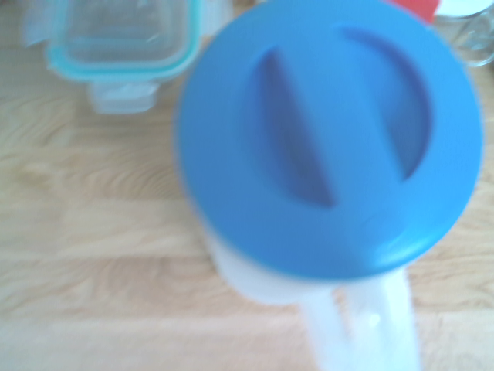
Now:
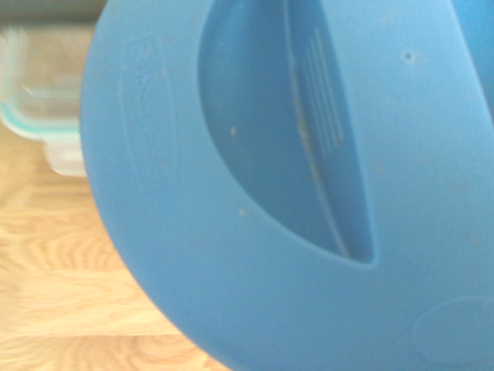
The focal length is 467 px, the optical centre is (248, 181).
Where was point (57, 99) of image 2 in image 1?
[95, 48]
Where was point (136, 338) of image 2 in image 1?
[164, 260]
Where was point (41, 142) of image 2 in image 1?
[78, 89]
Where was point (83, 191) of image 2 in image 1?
[117, 133]
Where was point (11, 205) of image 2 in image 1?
[54, 143]
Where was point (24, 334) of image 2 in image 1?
[66, 254]
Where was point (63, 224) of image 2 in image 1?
[99, 161]
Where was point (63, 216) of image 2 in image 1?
[99, 154]
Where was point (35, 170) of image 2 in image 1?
[73, 113]
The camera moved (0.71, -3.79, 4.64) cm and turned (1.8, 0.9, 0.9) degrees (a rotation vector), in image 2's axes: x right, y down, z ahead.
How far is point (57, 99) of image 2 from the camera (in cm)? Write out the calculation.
Same point in image 1: (95, 48)
Lens distortion: small
Without the rotation = (95, 48) rotated by (-1.8, -0.9, -0.9) degrees = (86, 66)
Shift in y = 66 − 99 = -33 px
Pixels from centre = 66 − 181 = -115 px
Depth = (focal length × move down − pixels from centre × move ahead) ÷ shift = (467 × (-3.79) − (-115) × 4.64) ÷ (-33) = (-1769.93 − (-533.6)) ÷ (-33) = -1236.33 ÷ (-33) = 37.5 cm
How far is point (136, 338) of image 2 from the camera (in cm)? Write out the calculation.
Same point in image 1: (164, 260)
Lens distortion: small
Without the rotation = (164, 260) rotated by (-1.8, -0.9, -0.9) degrees = (157, 277)
Shift in y = 277 − 338 = -61 px
Pixels from centre = 277 − 181 = 96 px
Depth = (focal length × move down − pixels from centre × move ahead) ÷ shift = (467 × (-3.79) − 96 × 4.64) ÷ (-61) = (-1769.93 − 445.44) ÷ (-61) = -2215.37 ÷ (-61) = 36.3 cm
